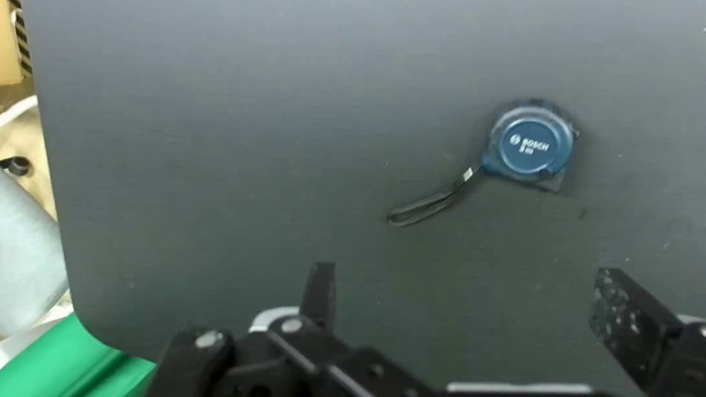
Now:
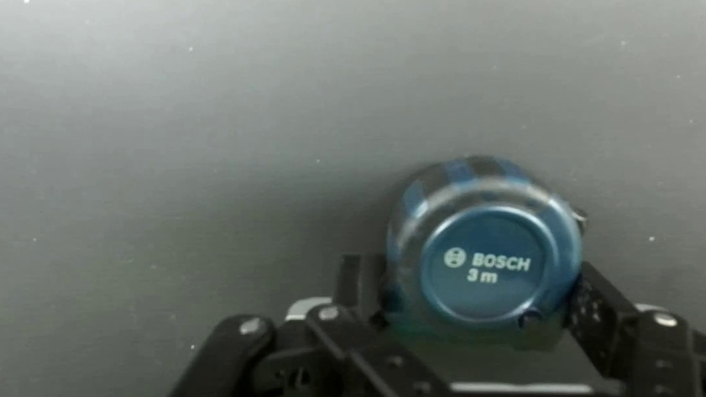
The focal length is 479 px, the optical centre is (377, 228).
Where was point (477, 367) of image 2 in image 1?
[518, 203]
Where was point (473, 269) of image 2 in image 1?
[522, 146]
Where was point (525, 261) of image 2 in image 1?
[546, 146]
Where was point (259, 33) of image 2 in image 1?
[454, 23]
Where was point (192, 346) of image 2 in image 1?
[387, 162]
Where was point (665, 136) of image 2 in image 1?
[637, 102]
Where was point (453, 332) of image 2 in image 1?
[506, 171]
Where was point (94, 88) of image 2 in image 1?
[378, 36]
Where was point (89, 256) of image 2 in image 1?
[355, 110]
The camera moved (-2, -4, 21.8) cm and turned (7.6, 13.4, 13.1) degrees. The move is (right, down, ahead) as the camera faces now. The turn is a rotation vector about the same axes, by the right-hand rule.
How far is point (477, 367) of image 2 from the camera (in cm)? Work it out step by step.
Same point in image 1: (518, 203)
Lens distortion: small
Corrected for the turn = (518, 203) rotated by (-7.6, -13.4, -13.1) degrees = (401, 249)
Disparity in y = 249 - 367 = -118 px
Pixels from centre = 249 - 228 = 21 px
Depth = (focal length * move down - pixels from centre * move ahead) / disparity = (479 * (-4) - 21 * 21.8) / (-118) = (-1916 - 457.8) / (-118) = -2373.8 / (-118) = 20.1 cm
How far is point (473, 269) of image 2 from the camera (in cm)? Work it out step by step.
Same point in image 1: (522, 146)
Lens distortion: small
Corrected for the turn = (522, 146) rotated by (-7.6, -13.4, -13.1) degrees = (391, 195)
Disparity in x = 391 - 473 = -82 px
Pixels from centre = 391 - 377 = 14 px
Depth = (focal length * move right - pixels from centre * move ahead) / disparity = (479 * (-2) - 14 * 21.8) / (-82) = (-958 - 305.2) / (-82) = -1263.2 / (-82) = 15.4 cm
